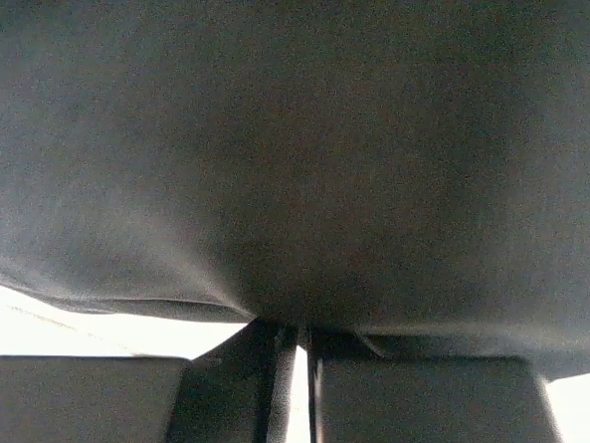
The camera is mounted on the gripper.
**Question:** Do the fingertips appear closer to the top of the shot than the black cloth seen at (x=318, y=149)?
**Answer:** No.

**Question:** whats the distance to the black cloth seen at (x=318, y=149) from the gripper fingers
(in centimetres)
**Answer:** 7.3cm, roughly.

